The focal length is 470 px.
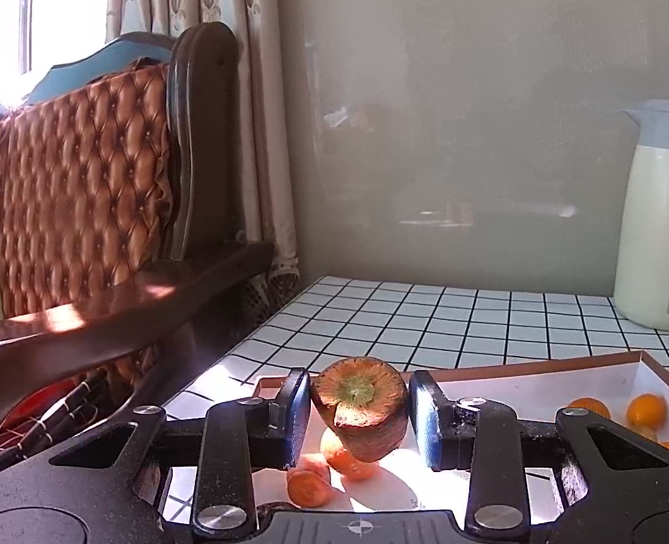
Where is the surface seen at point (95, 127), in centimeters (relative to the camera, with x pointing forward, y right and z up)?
(63.8, -37.0, 21.9)

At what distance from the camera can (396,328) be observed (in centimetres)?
53.8

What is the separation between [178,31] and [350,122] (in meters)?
0.317

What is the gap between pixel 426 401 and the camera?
0.117 metres

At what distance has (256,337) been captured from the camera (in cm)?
53.0

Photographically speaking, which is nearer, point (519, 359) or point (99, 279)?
point (519, 359)

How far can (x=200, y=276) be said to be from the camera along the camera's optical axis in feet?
1.773

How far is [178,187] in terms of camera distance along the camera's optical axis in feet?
1.988

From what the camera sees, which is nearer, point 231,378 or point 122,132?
point 231,378

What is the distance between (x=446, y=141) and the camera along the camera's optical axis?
636 mm

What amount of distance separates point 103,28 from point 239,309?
0.586 meters

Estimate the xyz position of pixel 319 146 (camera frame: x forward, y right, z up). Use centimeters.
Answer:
(70.8, -2.3, 19.2)

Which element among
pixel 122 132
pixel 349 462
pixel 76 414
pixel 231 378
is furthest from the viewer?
pixel 122 132

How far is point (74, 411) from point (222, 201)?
0.362 metres

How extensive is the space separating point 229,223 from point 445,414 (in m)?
0.623

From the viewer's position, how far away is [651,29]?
472 millimetres

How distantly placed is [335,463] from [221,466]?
0.231 metres

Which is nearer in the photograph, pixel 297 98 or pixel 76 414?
pixel 76 414

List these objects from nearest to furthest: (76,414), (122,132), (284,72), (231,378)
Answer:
(231,378) < (76,414) < (122,132) < (284,72)

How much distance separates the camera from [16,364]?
1.007 ft

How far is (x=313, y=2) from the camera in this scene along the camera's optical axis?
25.32 inches

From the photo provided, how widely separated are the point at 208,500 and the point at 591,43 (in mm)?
672

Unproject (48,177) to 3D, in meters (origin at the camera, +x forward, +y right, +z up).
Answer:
(0.690, -0.491, 0.158)
